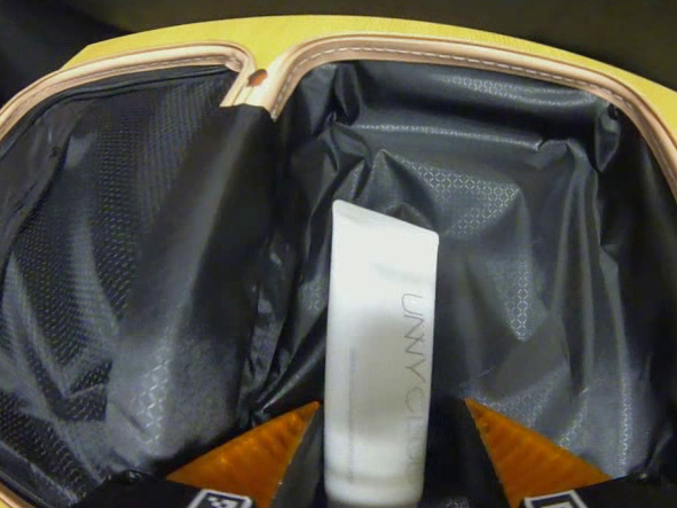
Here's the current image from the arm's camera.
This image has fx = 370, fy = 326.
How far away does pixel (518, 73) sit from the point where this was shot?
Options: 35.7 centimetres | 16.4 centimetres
16.4 centimetres
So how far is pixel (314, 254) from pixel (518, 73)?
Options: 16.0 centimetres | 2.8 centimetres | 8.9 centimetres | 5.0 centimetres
16.0 centimetres
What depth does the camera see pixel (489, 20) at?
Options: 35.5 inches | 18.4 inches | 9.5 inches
9.5 inches
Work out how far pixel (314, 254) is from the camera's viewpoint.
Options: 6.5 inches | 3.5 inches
6.5 inches
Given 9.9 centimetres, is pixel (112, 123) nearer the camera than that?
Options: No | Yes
No
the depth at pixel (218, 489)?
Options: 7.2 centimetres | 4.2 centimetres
7.2 centimetres
